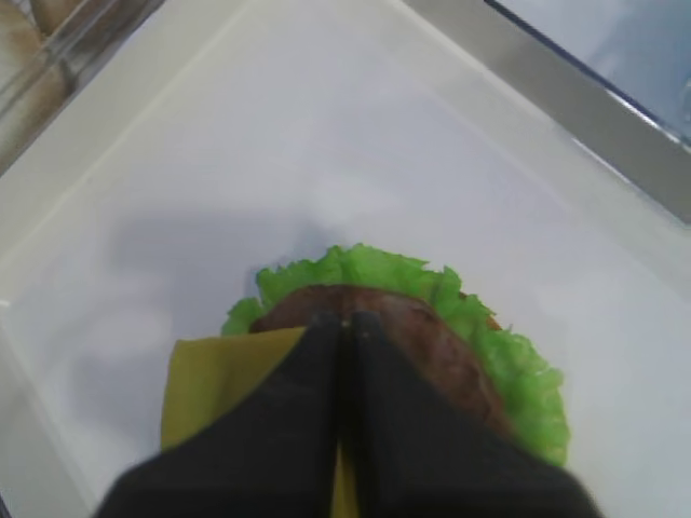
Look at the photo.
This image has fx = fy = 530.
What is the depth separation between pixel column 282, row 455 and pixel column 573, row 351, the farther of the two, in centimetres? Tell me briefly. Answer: The depth of pixel column 573, row 351 exceeds that of pixel column 282, row 455 by 11.4 cm.
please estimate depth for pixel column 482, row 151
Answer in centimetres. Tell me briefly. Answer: The estimated depth of pixel column 482, row 151 from the camera is 19.8 cm.
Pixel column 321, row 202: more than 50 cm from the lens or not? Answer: No.
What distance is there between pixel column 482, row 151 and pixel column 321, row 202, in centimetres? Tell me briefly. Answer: From pixel column 482, row 151 to pixel column 321, row 202 it is 6.5 cm.
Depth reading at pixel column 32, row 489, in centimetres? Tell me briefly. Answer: The distance between the lens and pixel column 32, row 489 is 20.3 cm.
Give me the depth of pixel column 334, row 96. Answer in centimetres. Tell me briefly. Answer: From the viewpoint of this photo, pixel column 334, row 96 is 22.0 cm away.
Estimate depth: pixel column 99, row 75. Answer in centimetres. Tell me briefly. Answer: From the lens, pixel column 99, row 75 is about 22.4 cm away.
